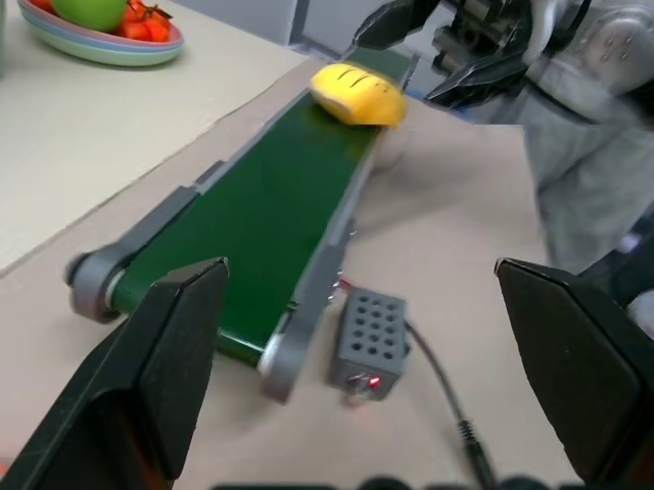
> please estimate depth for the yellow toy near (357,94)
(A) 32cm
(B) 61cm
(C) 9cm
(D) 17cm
A
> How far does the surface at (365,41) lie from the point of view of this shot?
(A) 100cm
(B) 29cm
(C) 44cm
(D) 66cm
B
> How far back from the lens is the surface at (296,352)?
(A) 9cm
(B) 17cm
B
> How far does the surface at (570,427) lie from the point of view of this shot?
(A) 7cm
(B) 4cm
A
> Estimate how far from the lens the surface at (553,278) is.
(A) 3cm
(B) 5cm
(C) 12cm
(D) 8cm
D
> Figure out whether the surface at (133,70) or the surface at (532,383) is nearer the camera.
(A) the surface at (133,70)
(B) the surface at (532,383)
B
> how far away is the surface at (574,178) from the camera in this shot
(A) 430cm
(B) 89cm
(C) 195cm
B
